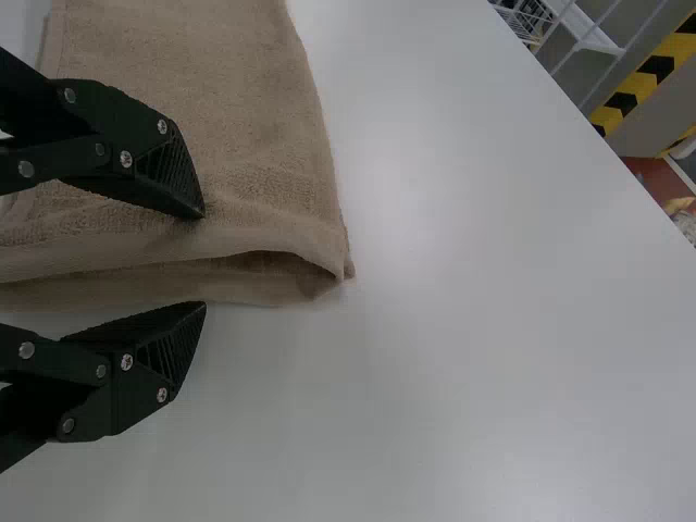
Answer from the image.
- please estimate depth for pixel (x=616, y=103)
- 204.3 cm
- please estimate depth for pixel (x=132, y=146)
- 14.2 cm
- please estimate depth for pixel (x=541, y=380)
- 26.5 cm
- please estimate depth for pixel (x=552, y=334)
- 29.0 cm
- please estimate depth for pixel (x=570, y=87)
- 218.9 cm
